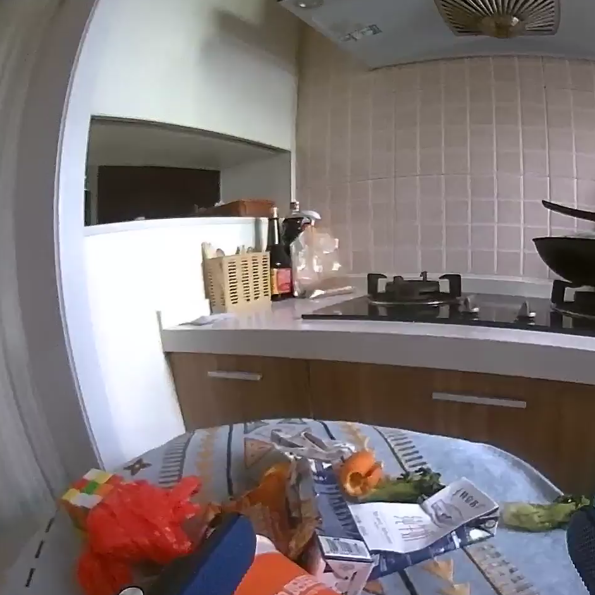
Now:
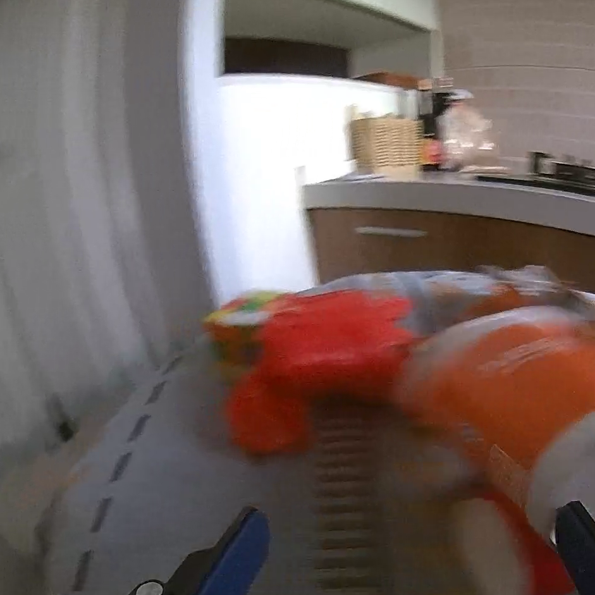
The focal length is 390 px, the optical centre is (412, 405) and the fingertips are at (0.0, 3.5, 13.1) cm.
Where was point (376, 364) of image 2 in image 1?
[161, 546]
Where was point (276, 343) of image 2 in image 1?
[97, 528]
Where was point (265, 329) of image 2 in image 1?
[93, 514]
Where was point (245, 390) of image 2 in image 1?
[84, 561]
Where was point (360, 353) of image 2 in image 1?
[151, 538]
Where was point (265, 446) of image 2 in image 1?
out of view
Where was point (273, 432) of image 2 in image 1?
[107, 591]
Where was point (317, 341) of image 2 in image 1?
[121, 529]
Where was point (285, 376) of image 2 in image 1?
[105, 553]
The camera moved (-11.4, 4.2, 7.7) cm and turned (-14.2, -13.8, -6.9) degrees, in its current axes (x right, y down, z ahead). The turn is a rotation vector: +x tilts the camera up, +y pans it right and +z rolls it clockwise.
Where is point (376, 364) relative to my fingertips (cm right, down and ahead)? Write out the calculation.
Match in image 1: (161, 546)
Lens distortion: too large to triangulate
Estimated depth ~ 21.9 cm
Right of the camera = (x - centre x) * depth / focal length = (376 - 412) * 21.9 / 390 = -2.0 cm
Down from the camera = (y - centre y) * depth / focal length = (364 - 405) * 21.9 / 390 = -2.3 cm
From the fingertips = (right, down, depth) - fingertips = (-2.0, -2.3, 21.9) - (0.0, 3.5, 13.1) = (-2.0, -5.8, 8.8) cm
Between the fingers? no
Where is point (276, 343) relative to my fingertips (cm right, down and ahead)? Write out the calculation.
Match in image 1: (97, 528)
Lens distortion: too large to triangulate
Estimated depth ~ 20.3 cm
Right of the camera ~ -7.5 cm
Down from the camera ~ -3.4 cm
From the fingertips = (right, down, depth) - fingertips = (-7.5, -3.4, 20.3) - (0.0, 3.5, 13.1) = (-7.5, -6.9, 7.2) cm
Between the fingers? no
